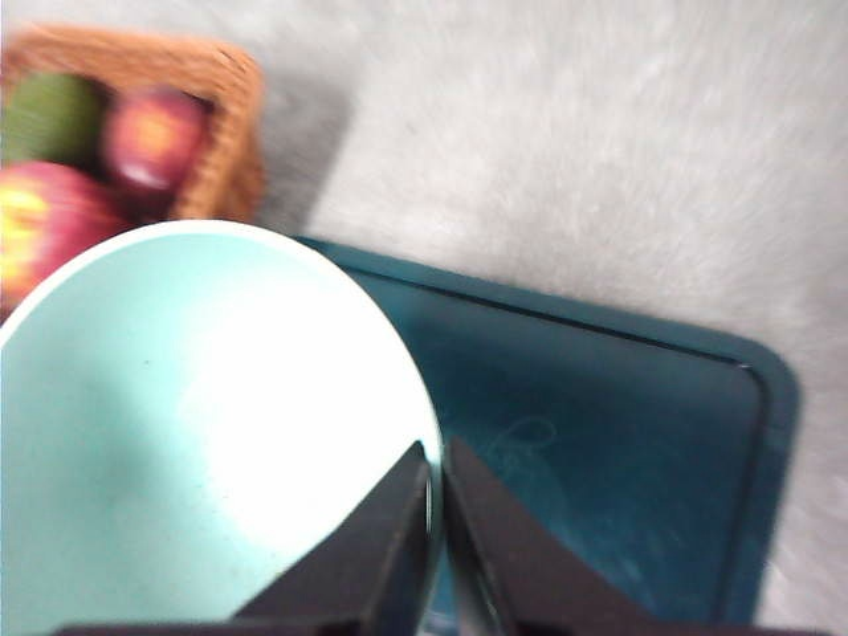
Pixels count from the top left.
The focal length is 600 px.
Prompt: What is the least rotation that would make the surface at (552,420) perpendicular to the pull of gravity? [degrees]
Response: about 0 degrees

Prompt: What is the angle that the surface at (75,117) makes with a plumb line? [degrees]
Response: about 50 degrees

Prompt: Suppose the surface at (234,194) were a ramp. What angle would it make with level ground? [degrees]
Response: about 66 degrees

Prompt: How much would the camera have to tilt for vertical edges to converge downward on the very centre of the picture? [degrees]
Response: about 24 degrees

